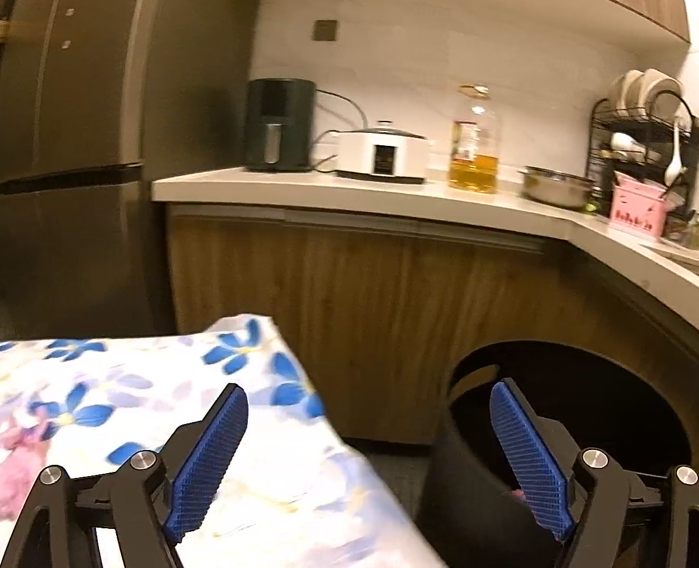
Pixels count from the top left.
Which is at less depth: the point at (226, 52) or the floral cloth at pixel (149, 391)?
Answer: I'd say the floral cloth at pixel (149, 391).
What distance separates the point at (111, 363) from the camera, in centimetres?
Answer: Its depth is about 35.5 centimetres.
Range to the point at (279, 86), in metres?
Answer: Somewhere near 0.986 metres.
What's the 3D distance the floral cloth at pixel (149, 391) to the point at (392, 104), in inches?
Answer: It comes to 46.4 inches.
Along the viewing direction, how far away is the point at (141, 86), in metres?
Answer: The point at (141, 86) sits about 0.634 metres away.
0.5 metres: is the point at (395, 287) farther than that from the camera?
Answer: yes
